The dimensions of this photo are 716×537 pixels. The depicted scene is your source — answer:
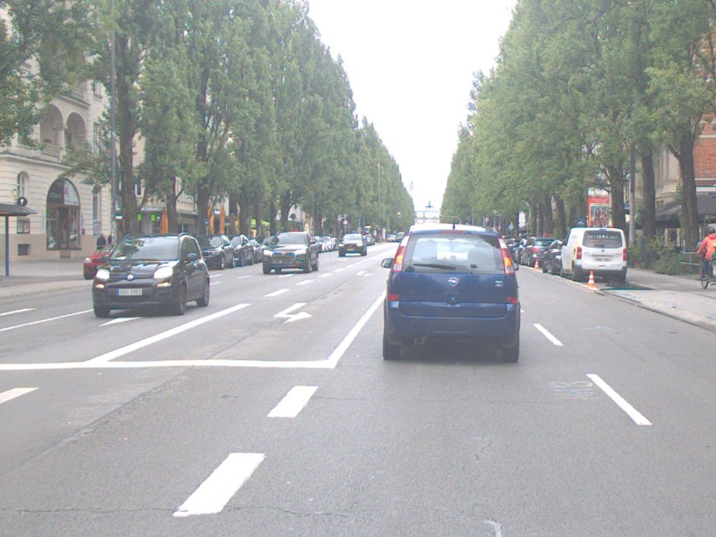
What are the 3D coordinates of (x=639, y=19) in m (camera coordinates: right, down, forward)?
(10.98, -9.30, 38.30)

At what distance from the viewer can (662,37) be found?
1330 inches

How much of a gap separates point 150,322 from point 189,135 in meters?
45.3

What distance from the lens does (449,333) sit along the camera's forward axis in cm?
1132

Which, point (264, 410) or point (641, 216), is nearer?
point (264, 410)

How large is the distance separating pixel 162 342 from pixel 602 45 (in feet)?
125

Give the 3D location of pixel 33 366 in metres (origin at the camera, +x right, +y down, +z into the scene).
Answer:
(-3.76, 1.08, 12.22)

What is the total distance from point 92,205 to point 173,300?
50.0 m

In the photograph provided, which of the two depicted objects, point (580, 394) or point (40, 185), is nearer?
point (580, 394)

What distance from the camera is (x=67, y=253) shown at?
208 feet

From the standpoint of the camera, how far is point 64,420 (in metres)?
8.61

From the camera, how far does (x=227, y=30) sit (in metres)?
70.6

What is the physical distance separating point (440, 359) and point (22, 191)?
49.2 meters

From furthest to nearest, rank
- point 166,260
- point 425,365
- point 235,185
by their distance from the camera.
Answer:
1. point 235,185
2. point 166,260
3. point 425,365

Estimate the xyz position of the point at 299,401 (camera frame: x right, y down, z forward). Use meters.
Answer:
(-0.53, 1.17, 9.42)

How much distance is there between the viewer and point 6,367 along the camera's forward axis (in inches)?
483

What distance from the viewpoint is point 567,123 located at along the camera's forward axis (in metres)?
58.0

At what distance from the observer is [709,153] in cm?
6476

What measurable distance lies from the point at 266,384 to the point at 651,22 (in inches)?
1366

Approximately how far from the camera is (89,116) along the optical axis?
6629 centimetres

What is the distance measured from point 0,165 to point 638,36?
3342 centimetres

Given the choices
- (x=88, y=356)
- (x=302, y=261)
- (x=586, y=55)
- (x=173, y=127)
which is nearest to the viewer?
(x=88, y=356)

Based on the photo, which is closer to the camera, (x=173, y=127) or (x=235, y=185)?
(x=173, y=127)
